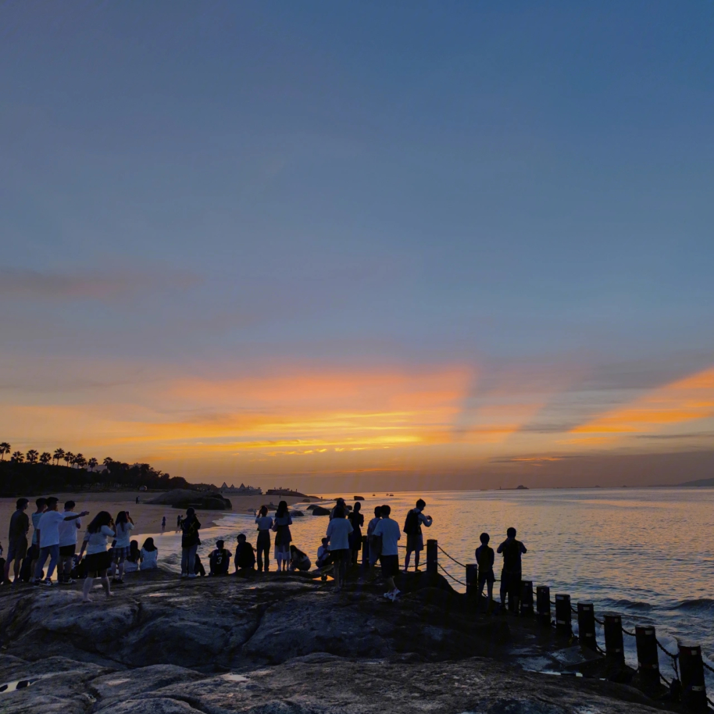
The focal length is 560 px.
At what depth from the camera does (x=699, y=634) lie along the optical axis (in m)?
20.4

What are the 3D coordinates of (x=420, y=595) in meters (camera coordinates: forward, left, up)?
(14.92, -1.67, -6.30)

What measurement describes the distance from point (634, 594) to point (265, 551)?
20.0 meters

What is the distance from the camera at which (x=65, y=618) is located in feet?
37.6

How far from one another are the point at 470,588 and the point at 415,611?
13.4 ft

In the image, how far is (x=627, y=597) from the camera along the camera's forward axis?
27.1 meters

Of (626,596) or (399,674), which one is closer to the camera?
(399,674)

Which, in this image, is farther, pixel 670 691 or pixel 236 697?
pixel 670 691

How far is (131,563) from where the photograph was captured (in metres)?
20.3

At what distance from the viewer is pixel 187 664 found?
10.2 meters

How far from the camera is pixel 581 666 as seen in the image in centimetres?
1220

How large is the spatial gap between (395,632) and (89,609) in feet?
21.2

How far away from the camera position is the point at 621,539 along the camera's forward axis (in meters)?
56.2

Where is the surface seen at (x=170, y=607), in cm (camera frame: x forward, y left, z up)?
(1202, 398, -533)

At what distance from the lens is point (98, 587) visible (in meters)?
14.9

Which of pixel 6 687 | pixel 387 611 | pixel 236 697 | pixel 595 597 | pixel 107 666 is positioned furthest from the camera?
pixel 595 597

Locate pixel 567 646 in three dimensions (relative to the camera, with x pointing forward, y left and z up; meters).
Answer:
(13.37, -4.99, -6.87)

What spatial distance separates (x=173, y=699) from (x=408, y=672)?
337 cm

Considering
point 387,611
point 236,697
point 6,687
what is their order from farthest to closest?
point 387,611, point 6,687, point 236,697

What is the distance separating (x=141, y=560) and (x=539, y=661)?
13471mm

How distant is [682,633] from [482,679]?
1766cm

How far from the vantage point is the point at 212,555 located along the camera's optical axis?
18.7 m

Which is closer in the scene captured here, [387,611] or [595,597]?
[387,611]
